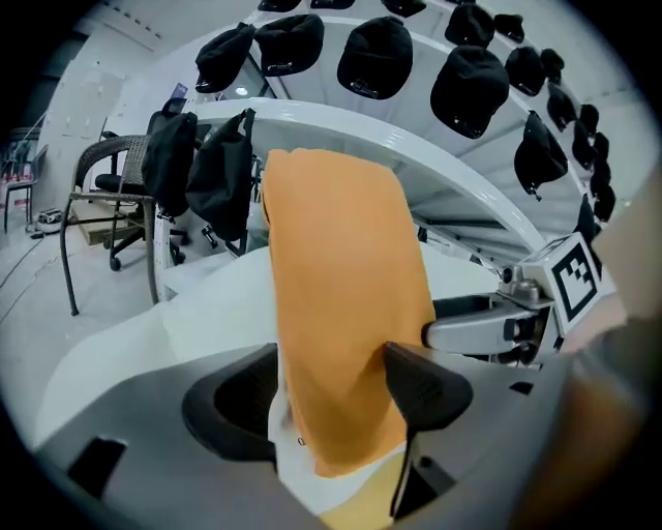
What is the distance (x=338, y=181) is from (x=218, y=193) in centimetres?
22.1

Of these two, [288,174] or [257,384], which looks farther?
[288,174]

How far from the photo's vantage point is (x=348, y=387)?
0.10 m

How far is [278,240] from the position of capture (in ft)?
0.39

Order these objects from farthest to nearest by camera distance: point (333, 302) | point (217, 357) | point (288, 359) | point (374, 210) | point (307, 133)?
point (307, 133) > point (374, 210) > point (333, 302) > point (288, 359) > point (217, 357)

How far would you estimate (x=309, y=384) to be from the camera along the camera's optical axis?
96 millimetres

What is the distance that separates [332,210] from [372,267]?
2.51 inches

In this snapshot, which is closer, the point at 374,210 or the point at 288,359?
the point at 288,359

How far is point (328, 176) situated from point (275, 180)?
52mm

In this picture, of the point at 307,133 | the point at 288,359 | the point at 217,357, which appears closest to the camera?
the point at 217,357

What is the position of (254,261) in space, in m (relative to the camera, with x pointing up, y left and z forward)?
(0.007, 0.102, 0.192)

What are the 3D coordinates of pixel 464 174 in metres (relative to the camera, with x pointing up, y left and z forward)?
(0.182, -0.259, 0.227)

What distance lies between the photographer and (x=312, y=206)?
139 mm

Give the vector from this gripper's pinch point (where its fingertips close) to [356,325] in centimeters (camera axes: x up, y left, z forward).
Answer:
(0.6, -1.1, 1.0)

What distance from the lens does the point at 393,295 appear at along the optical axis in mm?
129

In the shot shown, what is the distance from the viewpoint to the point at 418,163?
0.24 m

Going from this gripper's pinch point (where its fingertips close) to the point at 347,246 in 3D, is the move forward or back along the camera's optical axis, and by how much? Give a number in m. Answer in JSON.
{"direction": "forward", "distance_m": 0.025}

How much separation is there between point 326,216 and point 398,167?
0.892 feet

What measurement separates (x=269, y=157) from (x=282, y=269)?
0.401ft

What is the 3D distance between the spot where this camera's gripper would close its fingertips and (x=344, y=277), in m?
0.05

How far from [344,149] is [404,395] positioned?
1.298 ft

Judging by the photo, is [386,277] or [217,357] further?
[386,277]

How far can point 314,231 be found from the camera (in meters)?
0.13

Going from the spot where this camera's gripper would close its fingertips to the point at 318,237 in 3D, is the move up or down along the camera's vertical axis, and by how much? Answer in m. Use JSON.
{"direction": "up", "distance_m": 0.077}

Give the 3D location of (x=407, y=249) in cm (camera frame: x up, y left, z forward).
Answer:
(1.6, -7.1, 14.3)

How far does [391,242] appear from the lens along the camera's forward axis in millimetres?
141

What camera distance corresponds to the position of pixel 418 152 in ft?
0.75
